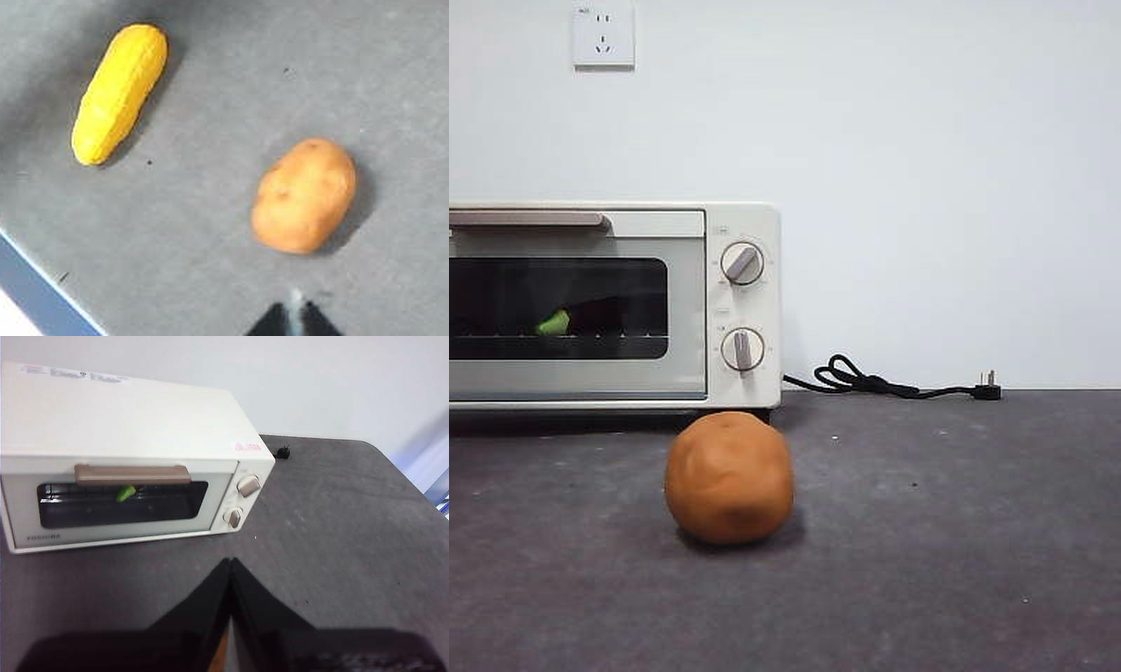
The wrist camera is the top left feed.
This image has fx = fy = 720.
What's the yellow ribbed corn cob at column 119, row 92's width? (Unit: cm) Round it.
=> It measures about 4 centimetres.
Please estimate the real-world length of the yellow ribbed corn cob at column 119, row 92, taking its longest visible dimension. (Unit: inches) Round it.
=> That's around 5 inches.
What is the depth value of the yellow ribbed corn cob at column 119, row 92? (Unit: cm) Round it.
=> It's 57 centimetres away.
